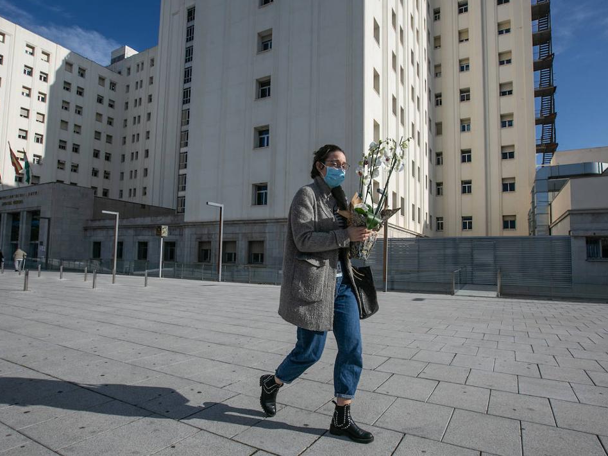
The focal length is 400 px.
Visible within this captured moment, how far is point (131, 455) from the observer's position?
2.41 metres

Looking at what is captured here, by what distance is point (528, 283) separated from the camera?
51.3 feet

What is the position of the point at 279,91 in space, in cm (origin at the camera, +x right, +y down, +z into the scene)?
(-156, -883, 2557)

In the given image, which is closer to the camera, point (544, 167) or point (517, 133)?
point (544, 167)

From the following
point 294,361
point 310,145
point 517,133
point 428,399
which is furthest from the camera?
point 517,133

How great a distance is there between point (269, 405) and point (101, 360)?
2.55 m

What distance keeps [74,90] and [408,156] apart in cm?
4936

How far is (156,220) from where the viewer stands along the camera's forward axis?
3291 centimetres

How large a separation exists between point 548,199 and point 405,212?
30.4ft

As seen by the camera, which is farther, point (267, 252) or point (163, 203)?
point (163, 203)

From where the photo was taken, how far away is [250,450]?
2.51 metres

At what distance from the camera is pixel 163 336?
6017 millimetres

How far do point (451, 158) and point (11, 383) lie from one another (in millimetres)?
38042

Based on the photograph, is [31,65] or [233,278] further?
[31,65]

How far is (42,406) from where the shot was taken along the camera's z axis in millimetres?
3130

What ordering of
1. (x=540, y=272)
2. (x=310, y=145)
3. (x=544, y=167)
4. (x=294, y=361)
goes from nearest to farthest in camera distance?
(x=294, y=361) < (x=540, y=272) < (x=310, y=145) < (x=544, y=167)

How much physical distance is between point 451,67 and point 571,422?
4071 centimetres

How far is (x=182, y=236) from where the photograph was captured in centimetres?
2969

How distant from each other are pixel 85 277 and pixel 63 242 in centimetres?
2312

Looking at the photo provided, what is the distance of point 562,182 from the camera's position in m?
26.2

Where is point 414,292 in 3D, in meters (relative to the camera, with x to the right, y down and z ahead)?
(4.62, 2.71, 16.70)

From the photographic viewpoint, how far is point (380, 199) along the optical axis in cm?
280

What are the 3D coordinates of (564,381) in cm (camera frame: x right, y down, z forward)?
(266, 157, 411)
